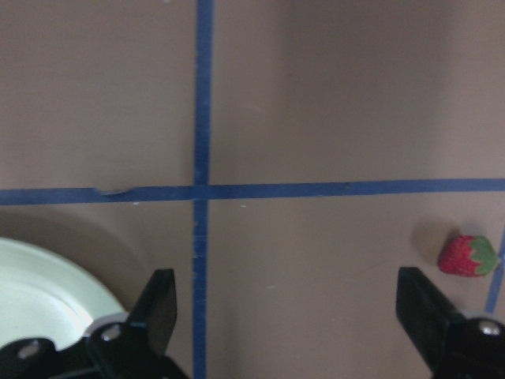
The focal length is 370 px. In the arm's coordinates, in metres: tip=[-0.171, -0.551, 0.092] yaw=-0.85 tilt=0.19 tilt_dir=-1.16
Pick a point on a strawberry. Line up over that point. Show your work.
Strawberry: at (467, 255)
Spot straight below the gripper: (253, 210)
Error right in the image ≈ 0.146 m
Error up in the image ≈ -0.037 m
Image right, in the arm's axes = (cos(yaw), sin(yaw)) = (cos(-0.85), sin(-0.85)) = (0.660, -0.751)
Image up, in the arm's axes = (-sin(yaw), cos(yaw)) = (0.751, 0.660)
Move = error right × image right + error up × image up = 0.146 × (0.660, -0.751) + (-0.037) × (0.751, 0.660) = (0.069, -0.134) m
Goal = tip + move = (-0.171, -0.551) + (0.069, -0.134) = (-0.102, -0.685) m
Distance to move = √(0.069² + (-0.134)²) = 0.151 m
Lined up already (within 0.02 m)? 0.151 ≥ 0.02, so no
